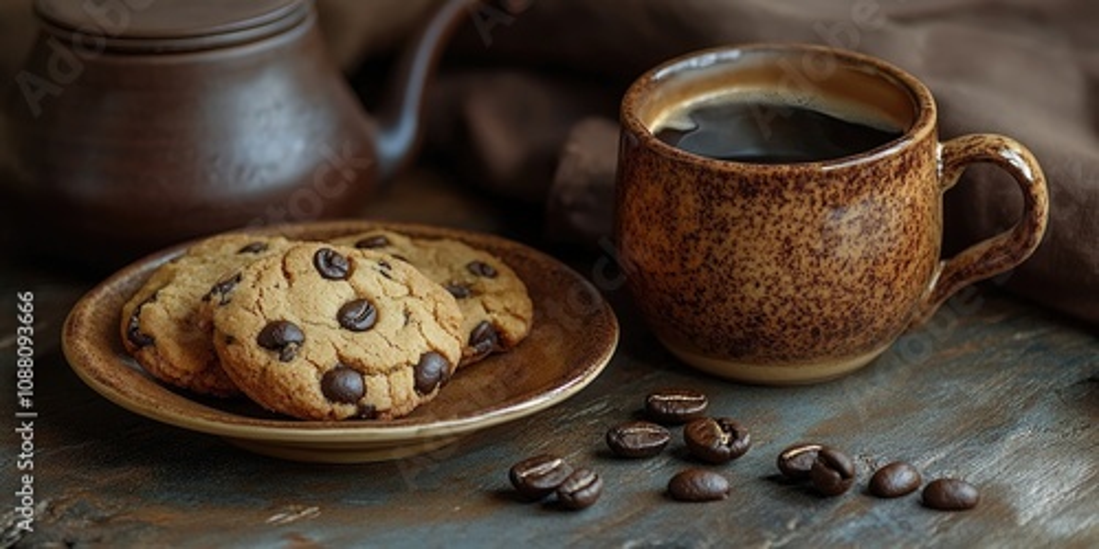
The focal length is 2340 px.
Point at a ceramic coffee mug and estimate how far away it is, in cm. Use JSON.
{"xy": [801, 216], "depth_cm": 62.3}
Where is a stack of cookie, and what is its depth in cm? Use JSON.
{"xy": [324, 319], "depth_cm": 61.5}
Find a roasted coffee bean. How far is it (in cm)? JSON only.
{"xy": [717, 440], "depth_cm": 62.2}
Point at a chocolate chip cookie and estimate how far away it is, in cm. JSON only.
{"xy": [335, 332], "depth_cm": 61.3}
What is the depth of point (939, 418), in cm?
64.7
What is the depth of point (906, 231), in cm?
63.6
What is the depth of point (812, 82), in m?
0.680
